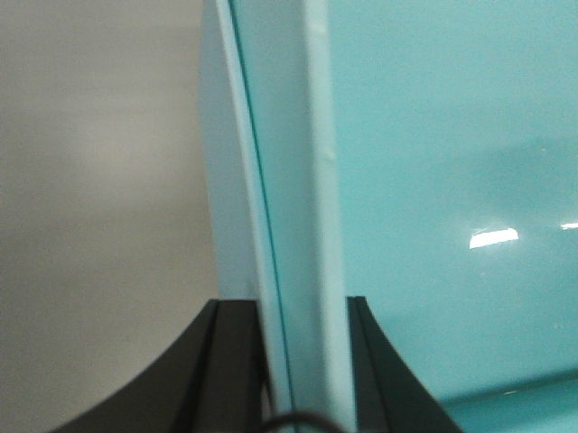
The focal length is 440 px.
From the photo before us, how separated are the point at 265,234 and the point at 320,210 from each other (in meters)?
0.027

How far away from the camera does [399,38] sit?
193mm

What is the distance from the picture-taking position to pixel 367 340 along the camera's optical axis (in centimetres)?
8.5

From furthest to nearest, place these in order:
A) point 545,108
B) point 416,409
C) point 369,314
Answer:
point 545,108 > point 369,314 > point 416,409

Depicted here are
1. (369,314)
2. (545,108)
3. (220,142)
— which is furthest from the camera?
(545,108)

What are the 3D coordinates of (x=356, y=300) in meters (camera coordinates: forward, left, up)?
(0.097, -0.017, -0.023)

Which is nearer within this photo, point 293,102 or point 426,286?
point 293,102

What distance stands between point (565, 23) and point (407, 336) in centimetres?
16.9

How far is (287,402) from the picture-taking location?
0.083 meters

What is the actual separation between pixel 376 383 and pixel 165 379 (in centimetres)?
3.4

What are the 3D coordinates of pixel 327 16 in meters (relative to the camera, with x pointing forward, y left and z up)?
(0.177, -0.019, 0.071)

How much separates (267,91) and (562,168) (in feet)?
0.625

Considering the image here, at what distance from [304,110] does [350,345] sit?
0.142 feet

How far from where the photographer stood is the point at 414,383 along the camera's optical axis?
0.074m

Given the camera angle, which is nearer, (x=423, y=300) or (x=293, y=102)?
(x=293, y=102)

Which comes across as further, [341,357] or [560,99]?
[560,99]

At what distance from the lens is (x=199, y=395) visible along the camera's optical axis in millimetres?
75

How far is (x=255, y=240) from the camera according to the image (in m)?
0.100

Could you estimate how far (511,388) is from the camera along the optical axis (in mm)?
214

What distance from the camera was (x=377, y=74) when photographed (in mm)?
192

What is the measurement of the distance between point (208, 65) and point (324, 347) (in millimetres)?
130

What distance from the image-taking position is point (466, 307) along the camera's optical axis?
20.6cm

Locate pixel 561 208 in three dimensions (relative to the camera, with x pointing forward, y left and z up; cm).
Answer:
(22.2, -13.9, -0.6)
